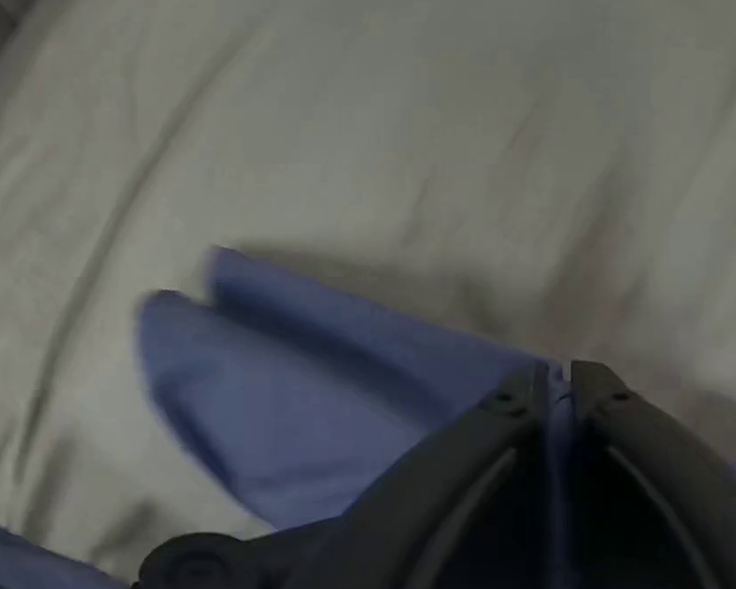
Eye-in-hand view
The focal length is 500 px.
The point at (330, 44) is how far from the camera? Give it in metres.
The camera is 0.26m from the point at (330, 44).

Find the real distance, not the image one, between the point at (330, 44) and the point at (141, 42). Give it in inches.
About 8in apart.

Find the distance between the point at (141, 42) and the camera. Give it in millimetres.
Maybe 358mm.

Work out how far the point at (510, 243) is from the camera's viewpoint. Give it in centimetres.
19cm.

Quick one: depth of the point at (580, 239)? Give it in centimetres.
I'd estimate 18cm.

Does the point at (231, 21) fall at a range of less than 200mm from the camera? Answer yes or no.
no

